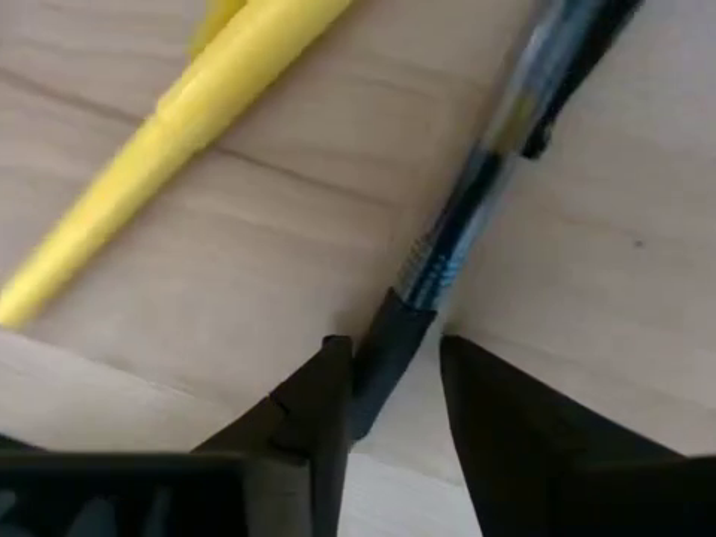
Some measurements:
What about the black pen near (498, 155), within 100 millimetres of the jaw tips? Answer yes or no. Yes.
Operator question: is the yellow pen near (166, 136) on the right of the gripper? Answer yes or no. No.
